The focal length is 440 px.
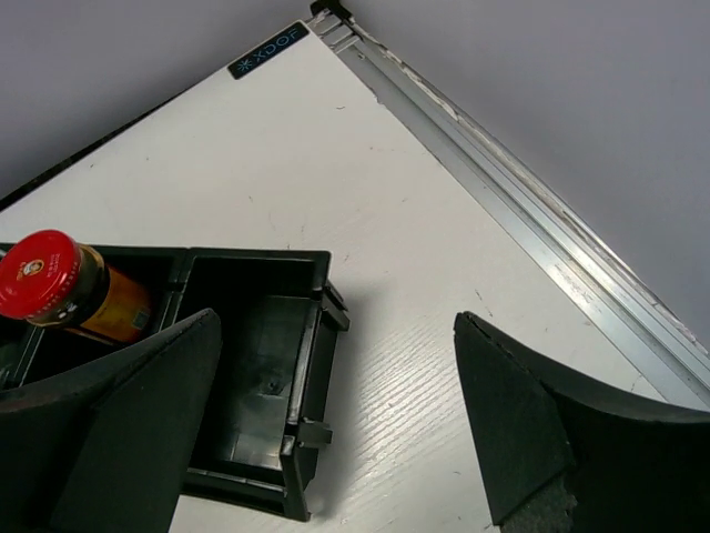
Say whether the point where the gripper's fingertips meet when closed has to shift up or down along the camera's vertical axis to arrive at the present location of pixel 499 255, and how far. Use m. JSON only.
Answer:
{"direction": "up", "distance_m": 0.031}

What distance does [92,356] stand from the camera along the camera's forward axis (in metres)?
0.39

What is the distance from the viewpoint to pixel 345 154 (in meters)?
0.45

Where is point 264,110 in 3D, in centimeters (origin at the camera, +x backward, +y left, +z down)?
(-50.3, 10.5, -18.9)

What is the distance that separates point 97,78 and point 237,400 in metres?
0.44

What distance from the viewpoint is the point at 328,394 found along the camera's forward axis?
0.35 m

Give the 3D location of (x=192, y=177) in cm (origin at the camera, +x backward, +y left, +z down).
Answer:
(-48.8, 18.4, -10.8)

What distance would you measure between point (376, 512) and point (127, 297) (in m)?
0.25

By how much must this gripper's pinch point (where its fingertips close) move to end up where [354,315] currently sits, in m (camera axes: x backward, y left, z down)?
(-0.223, -0.006, 0.020)

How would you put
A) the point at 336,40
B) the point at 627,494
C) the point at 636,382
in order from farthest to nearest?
the point at 336,40
the point at 636,382
the point at 627,494

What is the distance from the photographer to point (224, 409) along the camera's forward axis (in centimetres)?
36.5

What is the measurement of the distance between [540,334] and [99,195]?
502 mm

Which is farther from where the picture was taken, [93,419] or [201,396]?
[201,396]

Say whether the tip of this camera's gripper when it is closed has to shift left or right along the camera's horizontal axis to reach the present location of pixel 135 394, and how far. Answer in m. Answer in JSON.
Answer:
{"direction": "left", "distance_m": 0.040}

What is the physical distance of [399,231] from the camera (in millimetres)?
395

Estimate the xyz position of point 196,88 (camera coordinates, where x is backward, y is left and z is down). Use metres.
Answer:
(-0.550, 0.202, -0.235)

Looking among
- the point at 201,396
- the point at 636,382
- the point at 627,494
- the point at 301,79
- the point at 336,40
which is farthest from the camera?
the point at 336,40

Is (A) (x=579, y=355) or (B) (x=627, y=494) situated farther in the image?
(A) (x=579, y=355)

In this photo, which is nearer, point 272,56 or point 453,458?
point 453,458

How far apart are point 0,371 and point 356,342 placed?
29.3 centimetres

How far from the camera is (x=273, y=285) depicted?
0.37m

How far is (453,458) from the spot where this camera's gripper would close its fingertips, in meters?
0.21

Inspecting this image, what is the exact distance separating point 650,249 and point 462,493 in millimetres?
237

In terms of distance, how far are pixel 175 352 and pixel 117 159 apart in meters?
0.51

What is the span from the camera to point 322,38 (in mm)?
544

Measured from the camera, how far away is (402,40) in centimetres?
50.0

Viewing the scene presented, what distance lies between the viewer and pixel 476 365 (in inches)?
4.91
